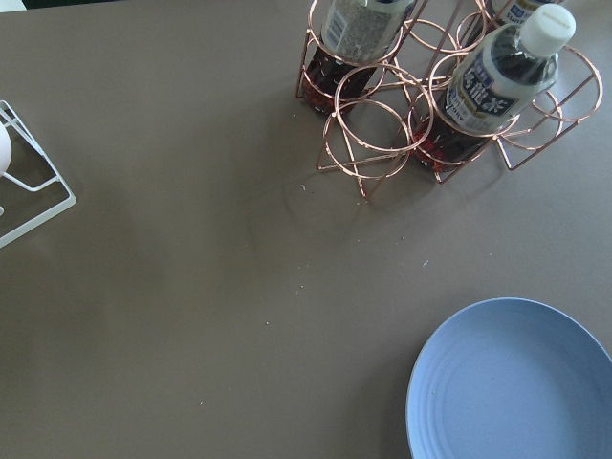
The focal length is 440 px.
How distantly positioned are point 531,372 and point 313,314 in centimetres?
22.9

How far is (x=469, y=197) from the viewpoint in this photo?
0.493 metres

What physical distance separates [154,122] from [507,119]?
340mm

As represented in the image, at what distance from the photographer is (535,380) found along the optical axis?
44.6 cm

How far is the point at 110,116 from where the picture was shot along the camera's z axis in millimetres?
461

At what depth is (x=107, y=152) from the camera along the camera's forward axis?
0.450 meters

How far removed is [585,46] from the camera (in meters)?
0.577

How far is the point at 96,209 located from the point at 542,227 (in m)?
0.472

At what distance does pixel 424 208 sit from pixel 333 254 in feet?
0.377

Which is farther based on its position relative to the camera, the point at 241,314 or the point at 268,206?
the point at 268,206

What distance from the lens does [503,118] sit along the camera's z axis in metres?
0.360

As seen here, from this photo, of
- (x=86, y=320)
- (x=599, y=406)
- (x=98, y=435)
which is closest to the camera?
(x=98, y=435)

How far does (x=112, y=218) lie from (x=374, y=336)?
0.280m

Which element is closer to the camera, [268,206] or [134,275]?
[134,275]

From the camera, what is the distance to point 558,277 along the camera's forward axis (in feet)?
1.582

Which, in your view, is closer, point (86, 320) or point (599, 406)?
point (86, 320)

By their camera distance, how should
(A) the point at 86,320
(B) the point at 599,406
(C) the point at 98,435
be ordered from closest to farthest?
(C) the point at 98,435, (A) the point at 86,320, (B) the point at 599,406

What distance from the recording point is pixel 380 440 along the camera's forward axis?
0.412 m

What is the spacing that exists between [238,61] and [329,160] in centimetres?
15.3

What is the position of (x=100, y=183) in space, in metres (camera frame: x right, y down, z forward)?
(-0.204, -0.049, 0.440)

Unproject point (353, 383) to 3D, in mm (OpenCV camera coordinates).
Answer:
(44, 144, 421)

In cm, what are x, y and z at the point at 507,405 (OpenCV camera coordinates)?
(19.7, 17.1, 43.6)

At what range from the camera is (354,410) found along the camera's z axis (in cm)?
41.5
